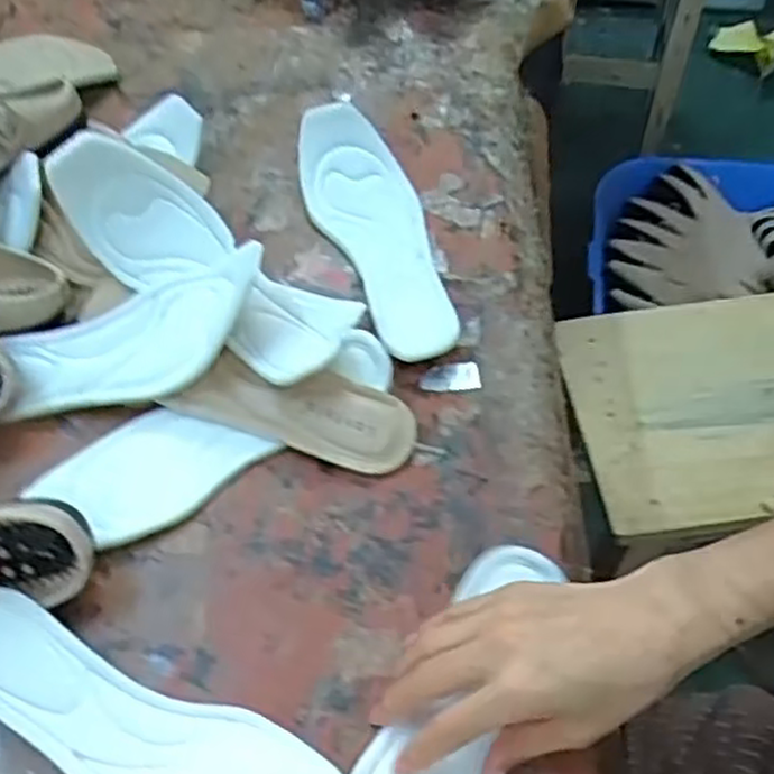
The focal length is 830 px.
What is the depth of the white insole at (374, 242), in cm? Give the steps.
Opposite edges: (308, 109), (448, 352)
Actual size: about 20.3 cm
Size in the image = sqrt((448 - 308)^2 + (352 - 109)^2) = 280 px
Depth = focal length * actual size / size in the image = 830 * 20.3 / 280 = 60.2 cm
